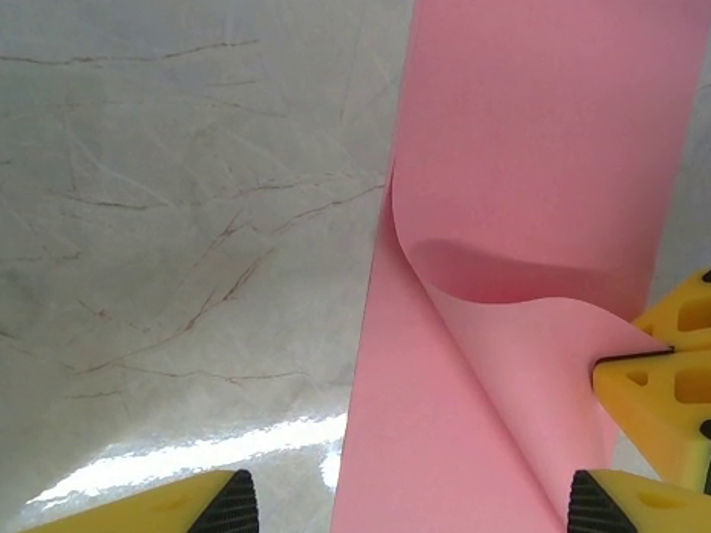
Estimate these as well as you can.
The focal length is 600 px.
Moving forward 7 cm along where it's aimed, does the hand stay short of the pink sheet seen at <563, 17>? Write 1 for yes and 0 for no. 1
Which way is the pink sheet seen at <563, 17>, left or right of the gripper jaws? right
